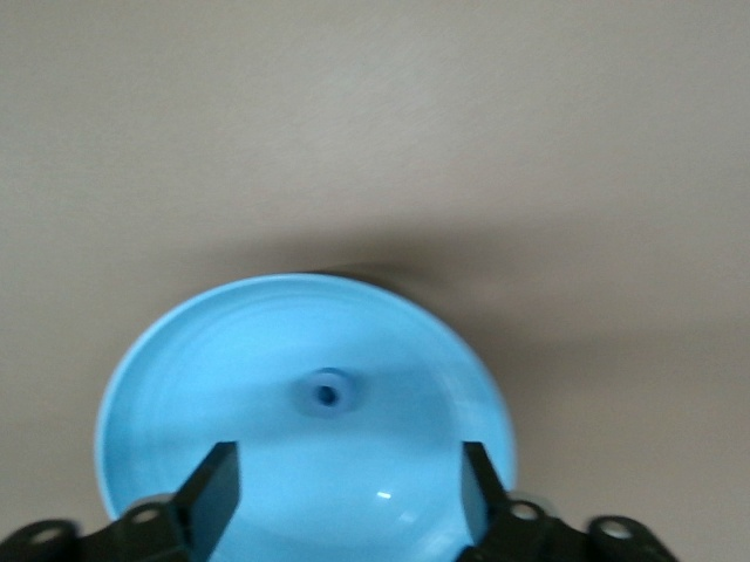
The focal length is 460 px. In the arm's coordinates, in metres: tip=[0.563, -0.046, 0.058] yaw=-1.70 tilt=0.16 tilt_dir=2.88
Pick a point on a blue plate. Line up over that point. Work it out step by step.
Blue plate: at (177, 375)
Spot straight below the gripper: (360, 379)
Error right in the image ≈ -0.088 m
Error up in the image ≈ 0.007 m
Image right, in the arm's axes = (cos(yaw), sin(yaw)) = (cos(-1.70), sin(-1.70)) = (-0.129, -0.992)
Image up, in the arm's axes = (-sin(yaw), cos(yaw)) = (0.992, -0.129)
Move = error right · image right + error up · image up = -0.088 · (-0.129, -0.992) + 0.007 · (0.992, -0.129) = (0.018, 0.086) m
New position = tip + move = (0.563, -0.046) + (0.018, 0.086) = (0.581, 0.040) m
Length of the move = √(0.018² + 0.086²) = 0.088 m
Lined up before moving (within 0.02 m)? 0.088 ≥ 0.02, so no
